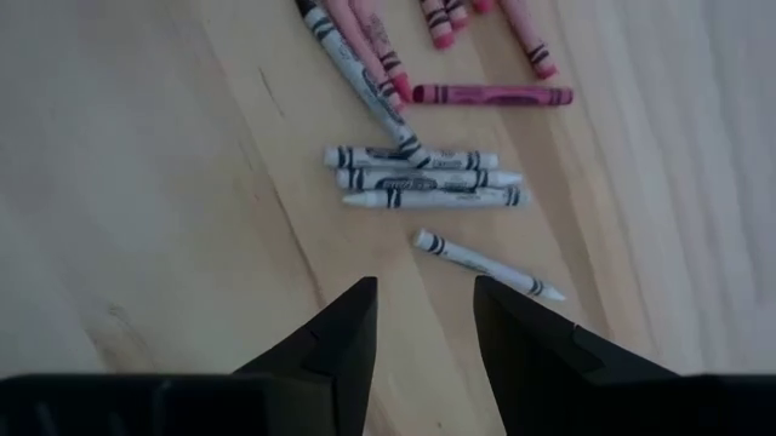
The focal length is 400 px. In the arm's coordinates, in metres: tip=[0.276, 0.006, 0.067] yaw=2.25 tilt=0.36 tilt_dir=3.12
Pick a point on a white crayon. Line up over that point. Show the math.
White crayon: at (429, 242)
Where the gripper would land: (375, 244)
Error right in the picture ~ 0.025 m
Error up in the picture ~ 0.001 m
Picture right, in the arm's axes = (cos(yaw), sin(yaw)) = (cos(2.25), sin(2.25)) = (-0.628, 0.778)
Picture up, in the arm's axes = (-sin(yaw), cos(yaw)) = (-0.778, -0.628)
Move = error right * picture right + error up * picture up = 0.025 * (-0.628, 0.778) + 0.001 * (-0.778, -0.628) = (-0.016, 0.019) m
Goal = tip + move = (0.276, 0.006) + (-0.016, 0.019) = (0.260, 0.025) m
Length of the move = sqrt((-0.016)**2 + 0.019**2) = 0.025 m
Lined up before the move (within 0.02 m)? 0.025 >= 0.02, so no
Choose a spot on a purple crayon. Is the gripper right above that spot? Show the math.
Purple crayon: at (432, 95)
Where the gripper would land: (375, 244)
Error right in the picture ~ 0.025 m
Error up in the picture ~ 0.068 m
Picture right, in the arm's axes = (cos(yaw), sin(yaw)) = (cos(2.25), sin(2.25)) = (-0.628, 0.778)
Picture up, in the arm's axes = (-sin(yaw), cos(yaw)) = (-0.778, -0.628)
Move = error right * picture right + error up * picture up = 0.025 * (-0.628, 0.778) + 0.068 * (-0.778, -0.628) = (-0.069, -0.023) m
Goal = tip + move = (0.276, 0.006) + (-0.069, -0.023) = (0.207, -0.017) m
Length of the move = sqrt((-0.069)**2 + (-0.023)**2) = 0.073 m
Lined up (within 0.02 m)? 0.073 >= 0.02, so no
